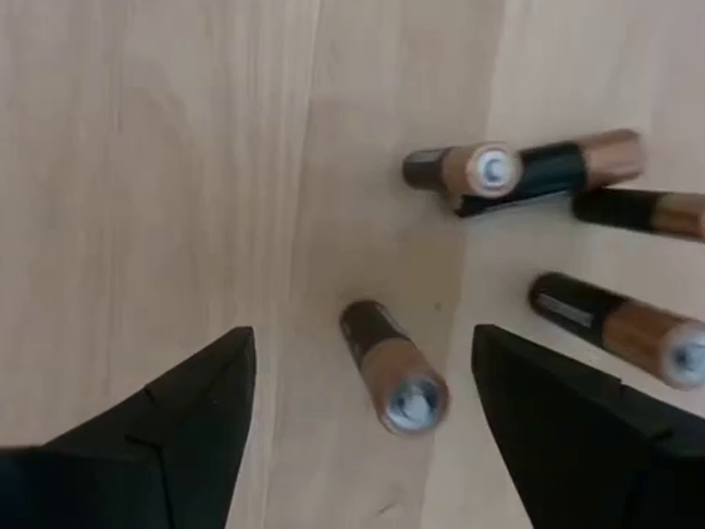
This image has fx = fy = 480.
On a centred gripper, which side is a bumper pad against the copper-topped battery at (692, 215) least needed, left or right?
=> Left.
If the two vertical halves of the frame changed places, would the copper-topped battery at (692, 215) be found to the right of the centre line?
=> No.
